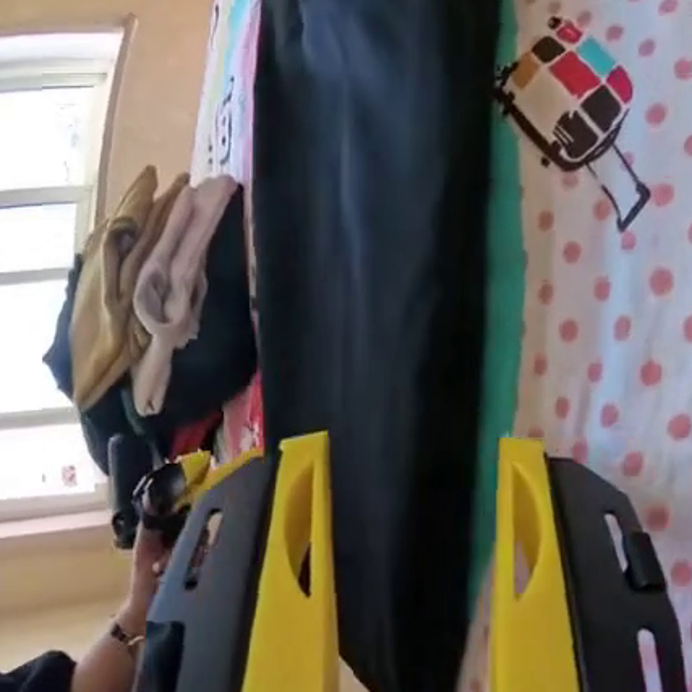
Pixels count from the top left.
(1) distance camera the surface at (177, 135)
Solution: about 1.291 m
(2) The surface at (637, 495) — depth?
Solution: about 0.111 m
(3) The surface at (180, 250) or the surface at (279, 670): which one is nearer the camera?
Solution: the surface at (279, 670)
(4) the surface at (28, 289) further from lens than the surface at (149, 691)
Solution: yes
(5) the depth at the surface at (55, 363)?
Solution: about 0.563 m
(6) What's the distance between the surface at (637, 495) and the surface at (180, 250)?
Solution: about 0.530 m
